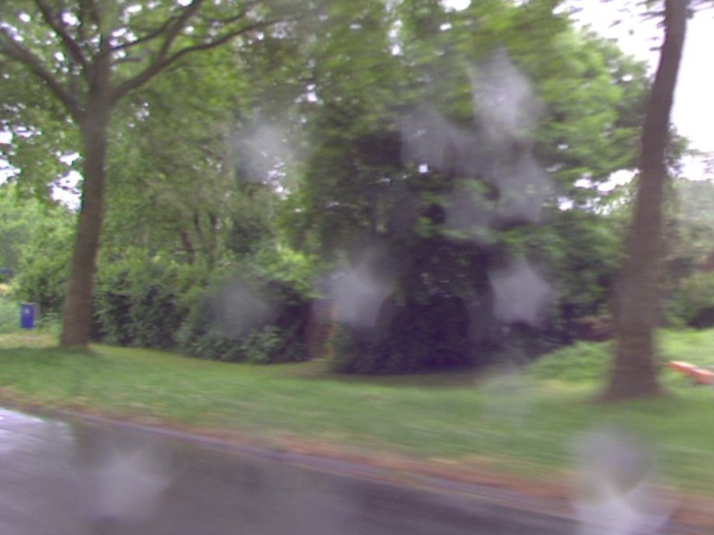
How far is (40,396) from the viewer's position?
41.9ft

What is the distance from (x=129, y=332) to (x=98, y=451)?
797 inches

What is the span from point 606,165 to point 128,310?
82.0 ft

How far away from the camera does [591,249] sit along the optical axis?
21718mm

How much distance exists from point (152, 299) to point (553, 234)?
21.9 m

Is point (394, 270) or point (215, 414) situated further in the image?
point (394, 270)

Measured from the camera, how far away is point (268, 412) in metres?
9.71

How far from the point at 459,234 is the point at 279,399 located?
34.1ft

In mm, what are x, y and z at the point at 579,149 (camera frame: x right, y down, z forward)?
(5196, -2720, 21976)

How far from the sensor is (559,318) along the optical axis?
26852 mm

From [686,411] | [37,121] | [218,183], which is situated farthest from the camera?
[218,183]

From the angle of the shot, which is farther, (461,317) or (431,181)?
(461,317)

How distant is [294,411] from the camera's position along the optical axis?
31.4 feet

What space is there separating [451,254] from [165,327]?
16.8m

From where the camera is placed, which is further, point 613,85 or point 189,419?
point 613,85

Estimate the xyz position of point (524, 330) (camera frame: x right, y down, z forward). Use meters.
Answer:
(4.84, 1.78, 27.29)

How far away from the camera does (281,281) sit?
32.3m

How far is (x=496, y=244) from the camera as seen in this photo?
20.9 m

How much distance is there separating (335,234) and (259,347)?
863cm

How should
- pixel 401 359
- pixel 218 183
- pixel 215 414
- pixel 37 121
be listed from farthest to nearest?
1. pixel 218 183
2. pixel 37 121
3. pixel 401 359
4. pixel 215 414

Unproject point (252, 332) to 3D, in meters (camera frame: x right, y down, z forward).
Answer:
(-3.32, 2.09, 32.57)

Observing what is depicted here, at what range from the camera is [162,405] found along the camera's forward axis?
10.8 m

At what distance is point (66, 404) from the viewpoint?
1207 centimetres
